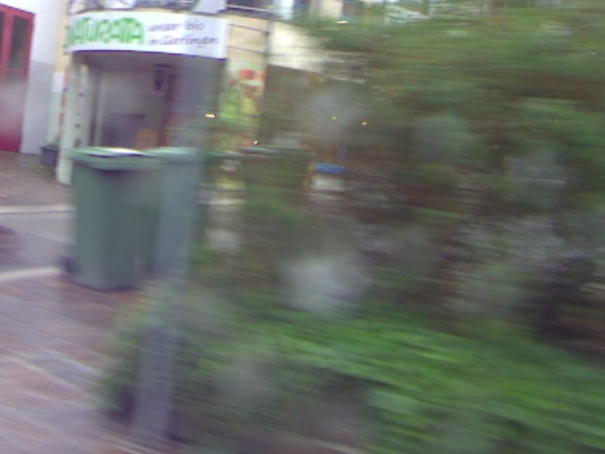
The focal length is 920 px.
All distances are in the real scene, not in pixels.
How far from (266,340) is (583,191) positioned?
1505 mm

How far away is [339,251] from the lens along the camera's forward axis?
4865mm

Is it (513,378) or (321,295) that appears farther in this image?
(321,295)

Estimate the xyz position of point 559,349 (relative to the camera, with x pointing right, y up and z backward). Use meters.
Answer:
(1.25, -0.59, -5.20)

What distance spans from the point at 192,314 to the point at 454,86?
5.19ft

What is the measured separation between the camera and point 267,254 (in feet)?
16.6

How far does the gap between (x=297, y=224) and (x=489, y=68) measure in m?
1.09

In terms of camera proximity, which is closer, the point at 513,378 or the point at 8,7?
the point at 513,378

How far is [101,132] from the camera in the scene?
71.6 feet

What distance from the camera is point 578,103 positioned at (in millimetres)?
4362

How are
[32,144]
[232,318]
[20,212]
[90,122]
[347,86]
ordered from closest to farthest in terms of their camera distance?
[232,318], [347,86], [20,212], [90,122], [32,144]

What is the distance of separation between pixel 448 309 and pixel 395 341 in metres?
0.53

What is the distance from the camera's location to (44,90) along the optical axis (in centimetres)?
2294

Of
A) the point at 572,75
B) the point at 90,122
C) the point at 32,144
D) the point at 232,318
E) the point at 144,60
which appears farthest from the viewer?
the point at 32,144

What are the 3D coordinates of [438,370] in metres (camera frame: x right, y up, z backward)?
(0.54, -0.58, -4.23)

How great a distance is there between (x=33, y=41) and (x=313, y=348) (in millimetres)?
19777

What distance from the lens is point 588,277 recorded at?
14.7 feet

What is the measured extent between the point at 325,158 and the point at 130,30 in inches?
505

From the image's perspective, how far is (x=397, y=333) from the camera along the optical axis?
446 centimetres

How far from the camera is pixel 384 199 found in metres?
4.83

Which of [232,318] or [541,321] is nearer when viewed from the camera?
[232,318]

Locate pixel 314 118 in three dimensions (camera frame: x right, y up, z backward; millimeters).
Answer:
(49, 561, -5082)

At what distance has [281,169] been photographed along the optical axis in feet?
15.4
